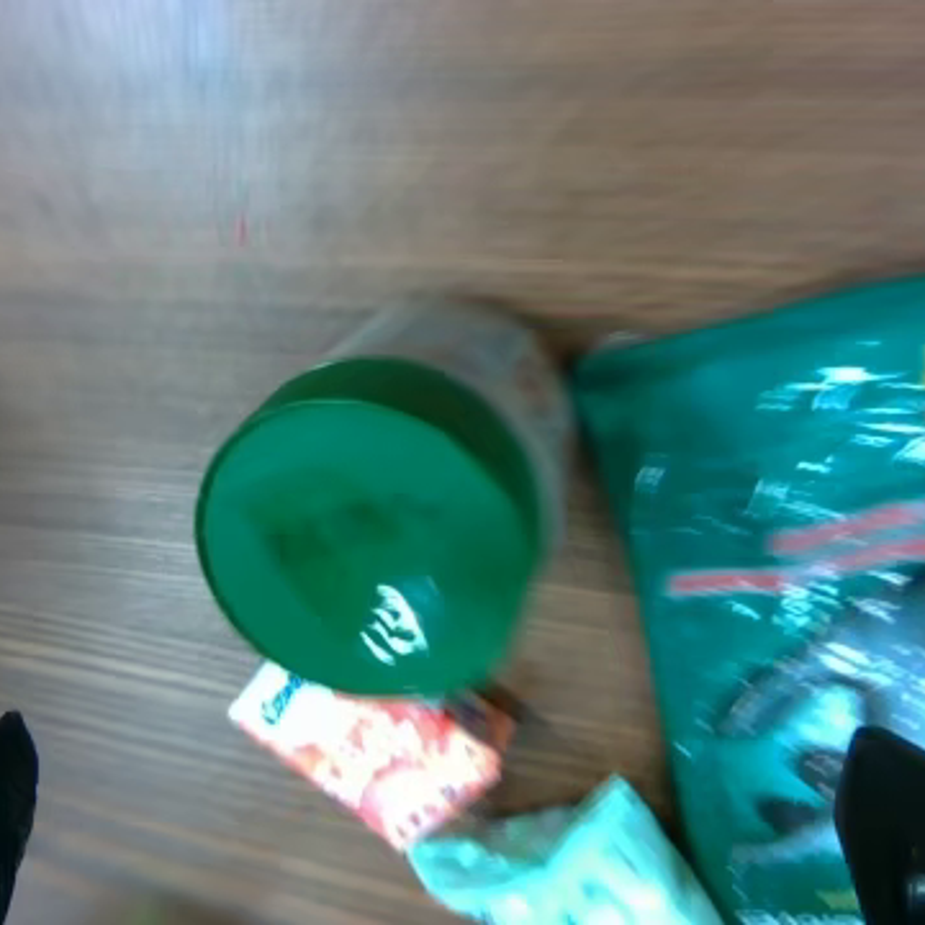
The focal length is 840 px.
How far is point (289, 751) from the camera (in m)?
0.262
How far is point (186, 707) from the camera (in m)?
0.304
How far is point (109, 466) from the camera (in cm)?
27.0
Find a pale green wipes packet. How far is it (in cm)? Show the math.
Location: (579, 864)
Endpoints: (412, 850), (674, 850)
Size in pixels = 674 - 412 = 262 px
Physical size ≈ 8.1 cm
Distance = focal length * physical size / size in pixels = 840 * 8.1 / 262 = 26.0 cm
